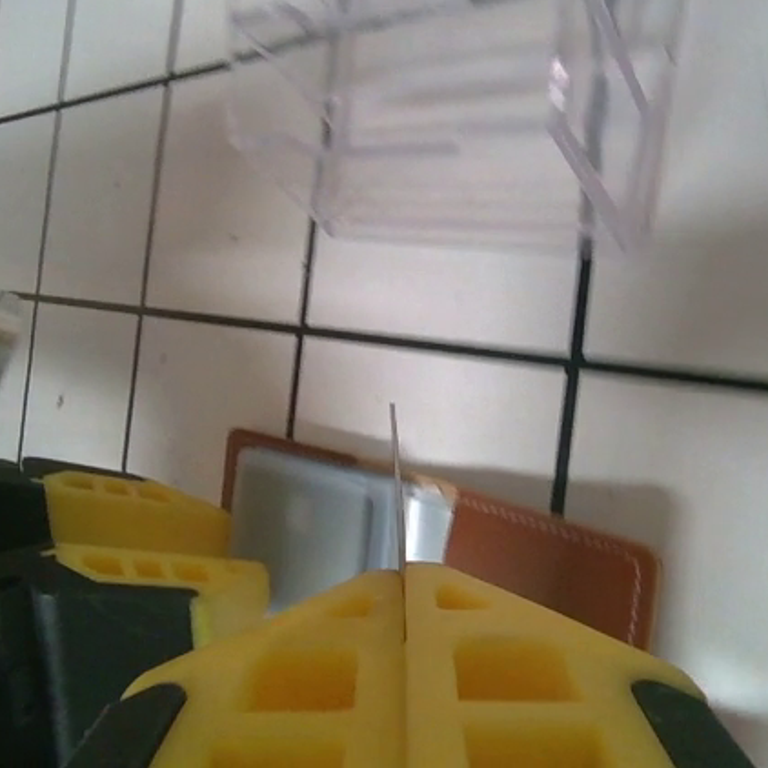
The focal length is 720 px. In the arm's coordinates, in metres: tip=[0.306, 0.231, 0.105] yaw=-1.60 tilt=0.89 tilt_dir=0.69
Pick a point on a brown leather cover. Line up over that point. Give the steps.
Brown leather cover: pixel (583, 572)
Going straight down, the gripper lands at: (661, 538)
Offset right in the picture: about -0.018 m
Offset up in the picture: about -0.009 m
Picture right, in the arm's axes = (cos(yaw), sin(yaw)) = (cos(-1.60), sin(-1.60)) = (-0.029, -1.000)
Picture up, in the arm's axes = (-sin(yaw), cos(yaw)) = (1.000, -0.029)
Move = offset right * picture right + offset up * picture up = -0.018 * (-0.029, -1.000) + (-0.009) * (1.000, -0.029) = (-0.008, 0.018) m
Goal = tip + move = (0.306, 0.231) + (-0.008, 0.018) = (0.298, 0.249) m
Distance to move = sqrt((-0.008)^2 + 0.018^2) = 0.01970 m
Lined up before the move (within 0.02 m)? 0.01970 < 0.02, so yes
